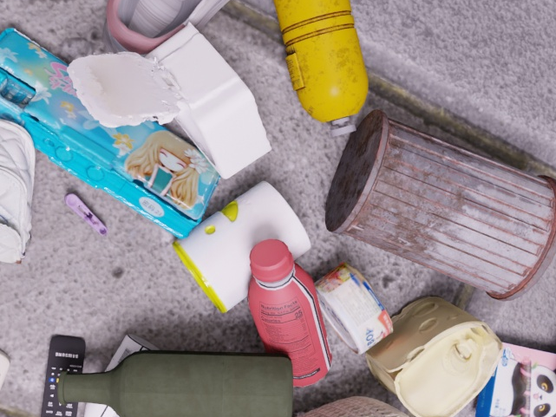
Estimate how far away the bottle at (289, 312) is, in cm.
73.6
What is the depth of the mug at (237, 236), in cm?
75.5
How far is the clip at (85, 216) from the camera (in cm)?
74.5
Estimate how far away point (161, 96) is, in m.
0.62
